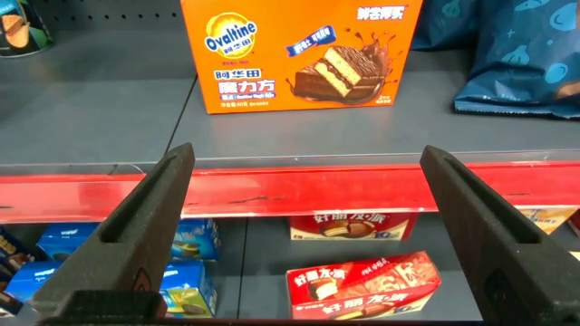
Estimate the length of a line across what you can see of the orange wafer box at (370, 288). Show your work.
Physical span ≈ 24.7 cm
Endpoints: (290, 300), (439, 279)
Span in the image = √((439 − 290)² + (300 − 279)²) = 150 px
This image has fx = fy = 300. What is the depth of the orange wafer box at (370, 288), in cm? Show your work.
Depth = focal length × physical span ÷ span in the image = 300 × 24.7 ÷ 150 = 49.4 cm
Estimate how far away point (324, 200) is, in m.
0.248
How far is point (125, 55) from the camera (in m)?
0.384
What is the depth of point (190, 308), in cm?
49.3
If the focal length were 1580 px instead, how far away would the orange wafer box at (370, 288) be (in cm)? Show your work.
Depth = focal length × physical span ÷ span in the image = 1580 × 24.7 ÷ 150 = 260.2 cm
